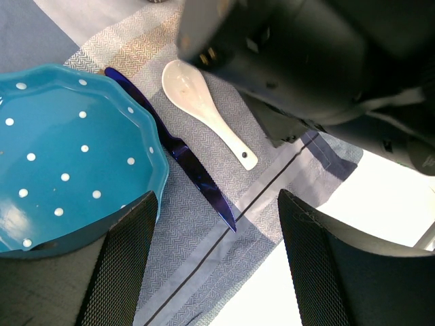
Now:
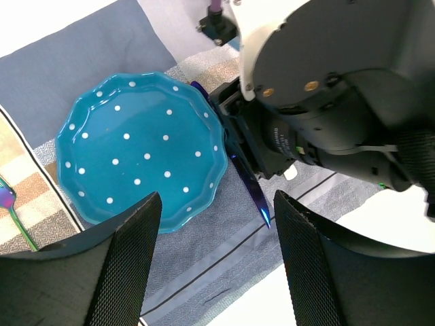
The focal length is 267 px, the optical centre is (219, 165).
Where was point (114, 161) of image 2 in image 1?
[22, 193]
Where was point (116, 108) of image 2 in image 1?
[8, 122]
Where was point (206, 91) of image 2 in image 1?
[127, 77]
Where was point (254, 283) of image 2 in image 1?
[229, 299]
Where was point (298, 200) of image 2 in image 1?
[265, 191]
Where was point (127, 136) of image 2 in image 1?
[32, 157]
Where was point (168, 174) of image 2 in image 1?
[97, 194]
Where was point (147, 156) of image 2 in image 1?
[66, 177]
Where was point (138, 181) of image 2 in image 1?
[60, 211]
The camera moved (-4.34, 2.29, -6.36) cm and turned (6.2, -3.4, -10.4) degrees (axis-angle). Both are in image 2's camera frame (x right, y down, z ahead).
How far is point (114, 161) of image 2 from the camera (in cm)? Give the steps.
Match in image 1: (22, 193)
Lens distortion: small
Corrected for the turn = (22, 193) rotated by (-6.2, 3.4, 10.4) degrees = (39, 187)
Disparity in x = 39 − 114 = -75 px
Pixels from centre = 39 − 219 = -180 px
Depth = (focal length × move right − pixels from centre × move ahead) ÷ disparity = (267 × (-4.34) − (-180) × (-6.36)) ÷ (-75) = (-1158.78 − 1144.8) ÷ (-75) = -2303.58 ÷ (-75) = 30.7 cm
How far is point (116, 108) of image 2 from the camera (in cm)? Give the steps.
Match in image 1: (8, 122)
Lens distortion: small
Corrected for the turn = (8, 122) rotated by (-6.2, 3.4, 10.4) degrees = (44, 119)
Disparity in x = 44 − 116 = -72 px
Pixels from centre = 44 − 219 = -175 px
Depth = (focal length × move right − pixels from centre × move ahead) ÷ disparity = (267 × (-4.34) − (-175) × (-6.36)) ÷ (-72) = (-1158.78 − 1113) ÷ (-72) = -2271.78 ÷ (-72) = 31.6 cm
